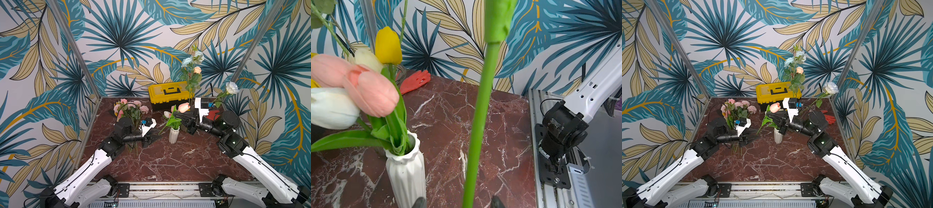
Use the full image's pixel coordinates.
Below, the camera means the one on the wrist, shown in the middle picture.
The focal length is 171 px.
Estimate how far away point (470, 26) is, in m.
0.670
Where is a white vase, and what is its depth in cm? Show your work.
Pixel: (407, 181)
Opposite edges: (389, 177), (424, 168)
Apparent span = √((424 − 389)² + (177 − 168)²) = 36 px
Actual span ≈ 5.6 cm
Distance from the camera = focal length × actual span / apparent span = 171 × 5.6 / 36 = 26.6 cm
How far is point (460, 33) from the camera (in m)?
0.696
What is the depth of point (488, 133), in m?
0.542
